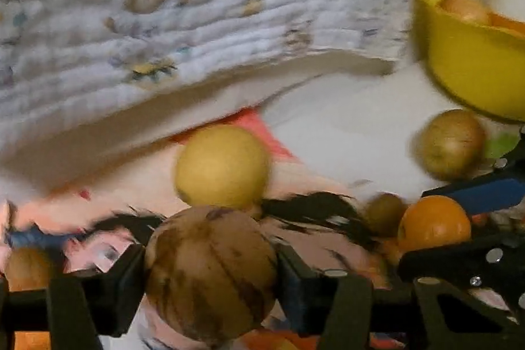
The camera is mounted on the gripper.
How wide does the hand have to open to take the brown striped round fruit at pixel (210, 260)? About 0.043 m across.
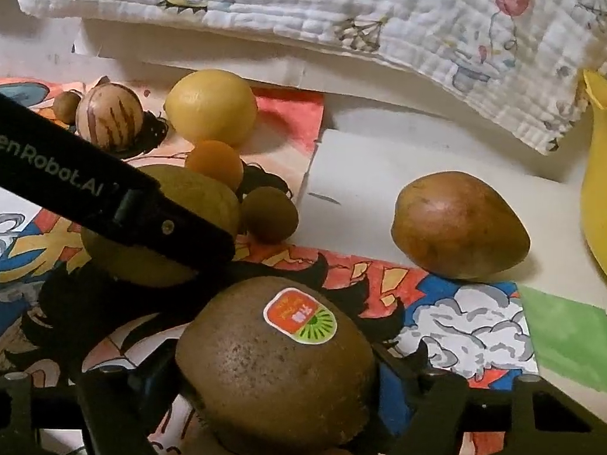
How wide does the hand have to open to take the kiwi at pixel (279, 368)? About 0.049 m across.
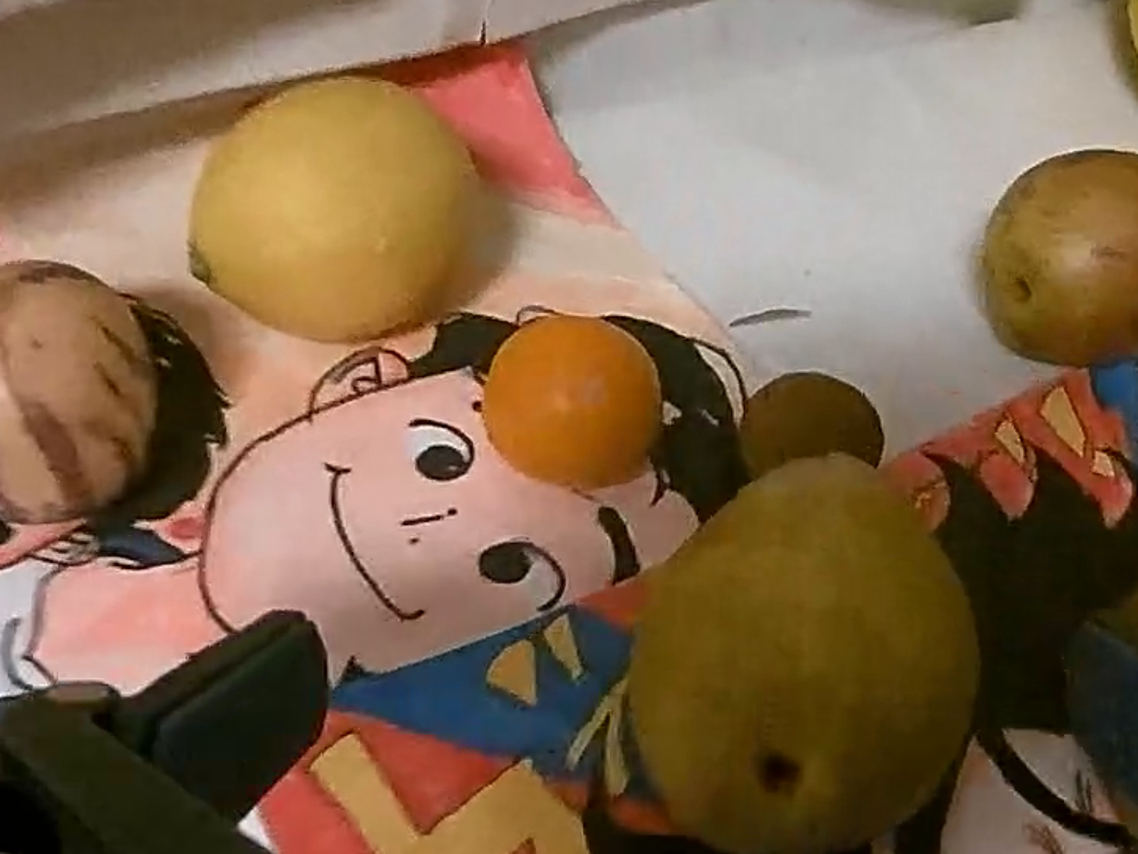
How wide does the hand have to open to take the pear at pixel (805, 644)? About 0.054 m across.
